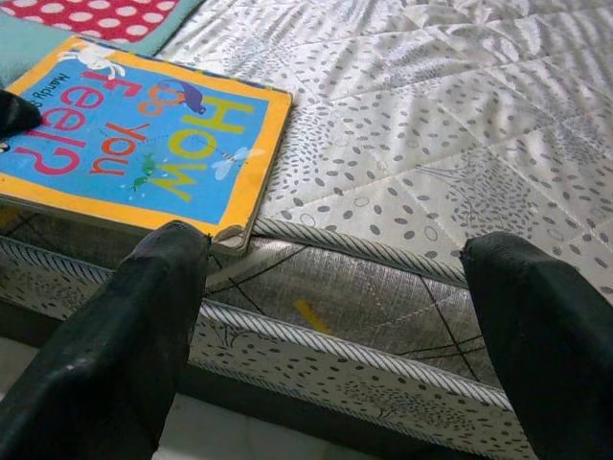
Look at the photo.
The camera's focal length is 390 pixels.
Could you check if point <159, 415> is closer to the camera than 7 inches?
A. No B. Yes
B.
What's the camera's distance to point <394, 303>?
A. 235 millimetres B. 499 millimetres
A.
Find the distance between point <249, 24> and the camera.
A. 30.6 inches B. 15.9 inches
B.
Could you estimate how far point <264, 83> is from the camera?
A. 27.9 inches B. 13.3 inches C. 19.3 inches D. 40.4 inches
B.
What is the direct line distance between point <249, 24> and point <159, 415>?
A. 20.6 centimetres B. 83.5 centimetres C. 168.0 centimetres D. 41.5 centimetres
D.
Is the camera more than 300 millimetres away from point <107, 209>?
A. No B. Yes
A.
